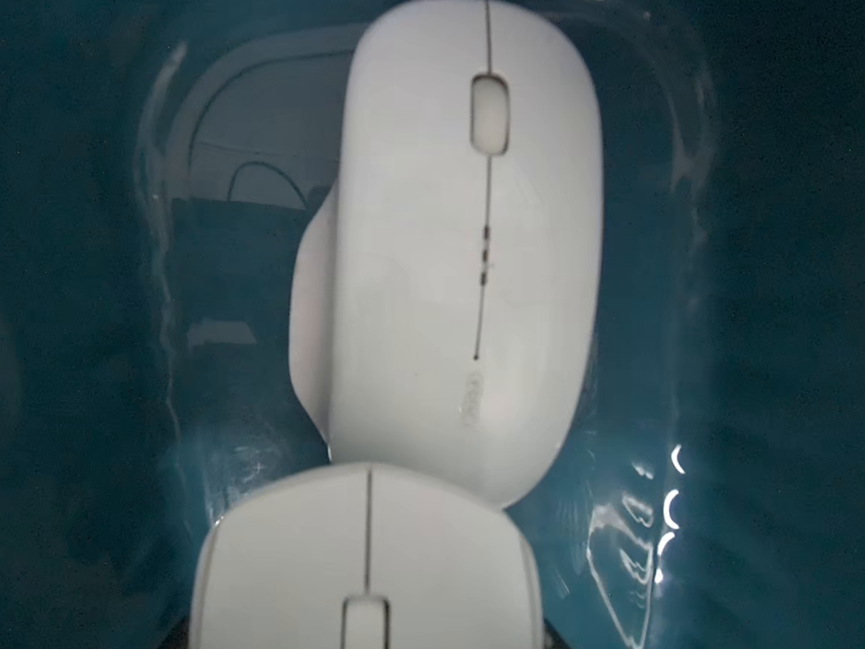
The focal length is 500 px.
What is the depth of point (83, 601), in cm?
9.5
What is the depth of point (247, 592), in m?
0.08
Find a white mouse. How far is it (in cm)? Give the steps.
Location: (368, 625)
Opposite edges: (189, 636), (542, 636)
Apparent size = 542 − 189 = 353 px
Physical size ≈ 5.6 cm
Distance from the camera = focal length × physical size / apparent size = 500 × 5.6 / 353 = 7.9 cm
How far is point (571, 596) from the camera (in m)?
0.15
